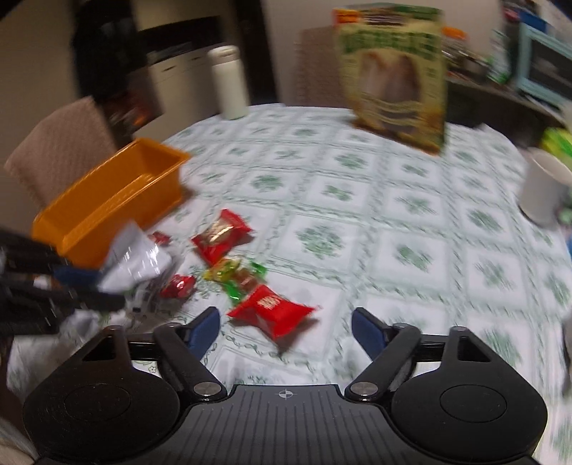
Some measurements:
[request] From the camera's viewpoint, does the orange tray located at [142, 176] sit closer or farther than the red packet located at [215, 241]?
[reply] Farther.
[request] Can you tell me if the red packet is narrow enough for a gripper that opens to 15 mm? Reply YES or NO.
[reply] NO.
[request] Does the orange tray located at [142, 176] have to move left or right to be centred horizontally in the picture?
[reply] Right.
